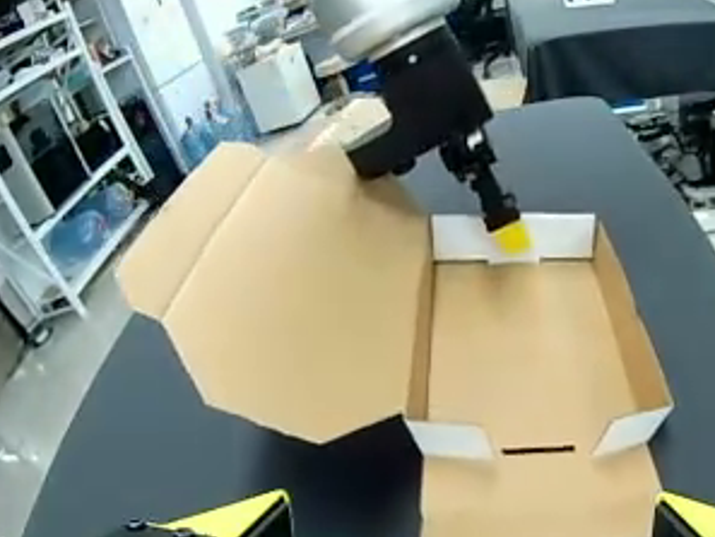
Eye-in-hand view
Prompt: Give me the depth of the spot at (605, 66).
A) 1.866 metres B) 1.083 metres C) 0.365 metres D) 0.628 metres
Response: B

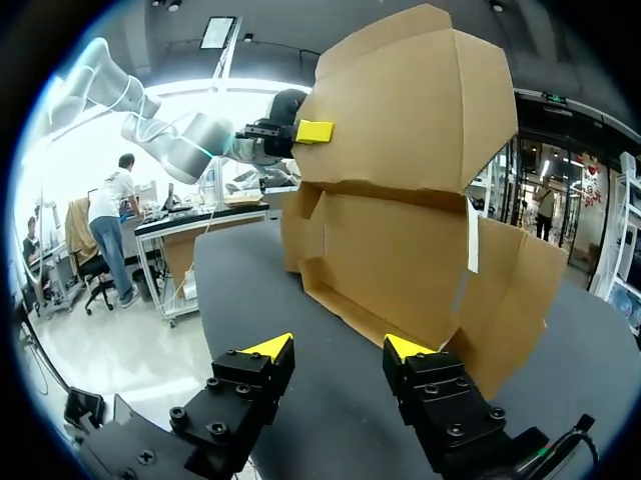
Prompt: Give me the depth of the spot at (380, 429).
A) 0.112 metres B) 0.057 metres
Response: A

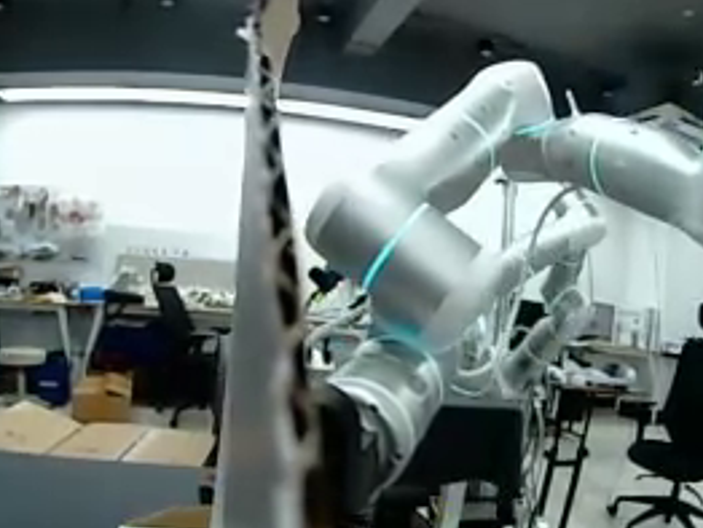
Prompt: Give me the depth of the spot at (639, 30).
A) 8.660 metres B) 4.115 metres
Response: B

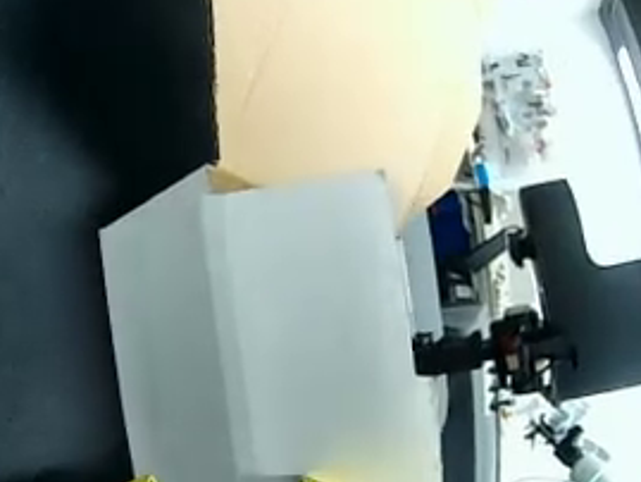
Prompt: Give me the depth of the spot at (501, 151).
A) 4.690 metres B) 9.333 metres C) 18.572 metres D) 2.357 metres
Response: A

